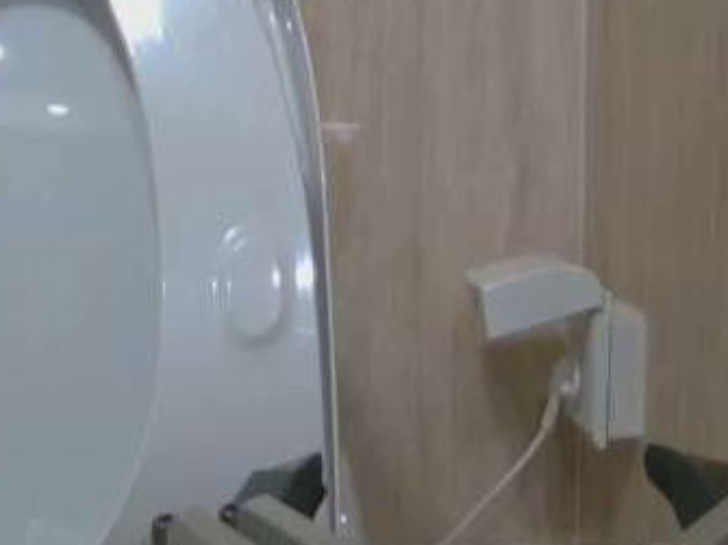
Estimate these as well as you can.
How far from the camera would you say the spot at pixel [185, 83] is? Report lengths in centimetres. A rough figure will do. 40 cm.
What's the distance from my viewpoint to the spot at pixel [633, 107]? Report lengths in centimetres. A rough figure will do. 70 cm.
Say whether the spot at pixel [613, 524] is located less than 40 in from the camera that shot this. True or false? True.
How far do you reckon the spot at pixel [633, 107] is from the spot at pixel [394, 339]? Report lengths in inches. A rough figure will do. 12 in.
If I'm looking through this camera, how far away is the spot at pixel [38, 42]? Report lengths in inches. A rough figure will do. 17 in.
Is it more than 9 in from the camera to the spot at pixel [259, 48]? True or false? True.
